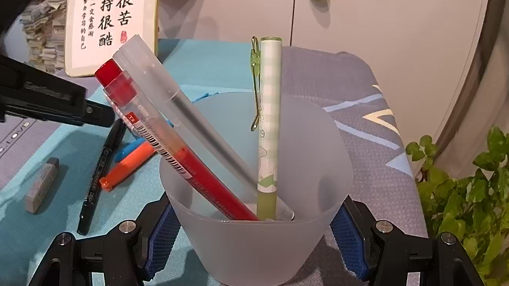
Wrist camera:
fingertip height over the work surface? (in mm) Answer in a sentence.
I'd estimate 46mm.
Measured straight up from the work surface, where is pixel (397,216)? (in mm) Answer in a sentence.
Its height is 0mm.
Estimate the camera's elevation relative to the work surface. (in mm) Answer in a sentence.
The camera is at 152mm.
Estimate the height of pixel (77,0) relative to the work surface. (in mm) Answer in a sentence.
Its height is 132mm.
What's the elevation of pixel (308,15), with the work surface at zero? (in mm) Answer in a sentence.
Its height is 32mm.
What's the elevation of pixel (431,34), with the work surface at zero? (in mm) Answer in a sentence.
It's 54mm up.
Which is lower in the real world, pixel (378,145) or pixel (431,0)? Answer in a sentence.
It's pixel (378,145).
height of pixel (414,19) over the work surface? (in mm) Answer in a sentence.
Its height is 78mm.
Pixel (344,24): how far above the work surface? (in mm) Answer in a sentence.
Its height is 22mm.
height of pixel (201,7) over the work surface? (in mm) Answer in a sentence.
It's 32mm up.
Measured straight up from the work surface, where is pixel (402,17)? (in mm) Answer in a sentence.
It's 75mm up.
